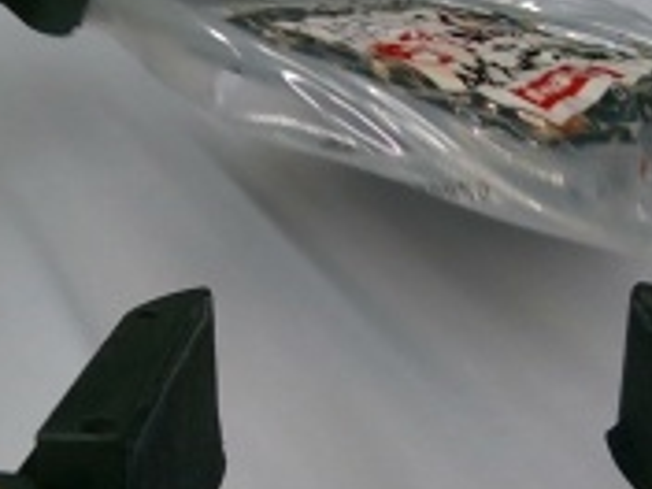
Which one is deeper in the image, point x=279, y=275 or point x=83, y=90? -> Point x=83, y=90
Which one is deeper in the image, point x=216, y=87 or point x=194, y=172? -> Point x=194, y=172
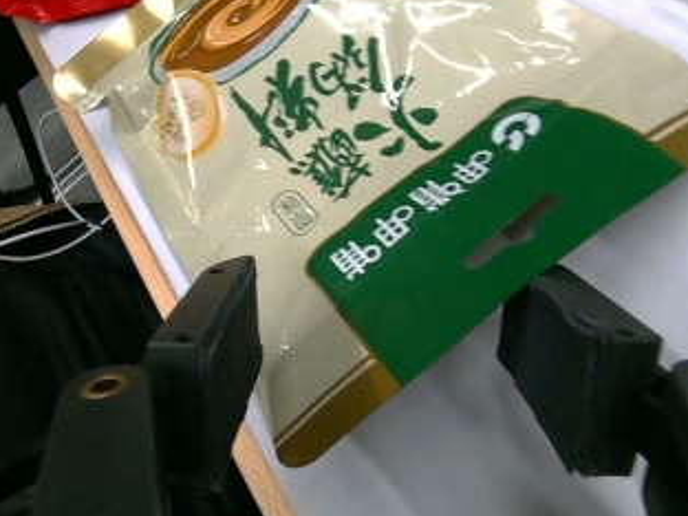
Which one is deeper in the image, point x=409, y=173 or the green header located at x=490, y=232? -> Point x=409, y=173
Which one is deeper in the image, point x=109, y=278 or point x=387, y=450? -> Point x=109, y=278
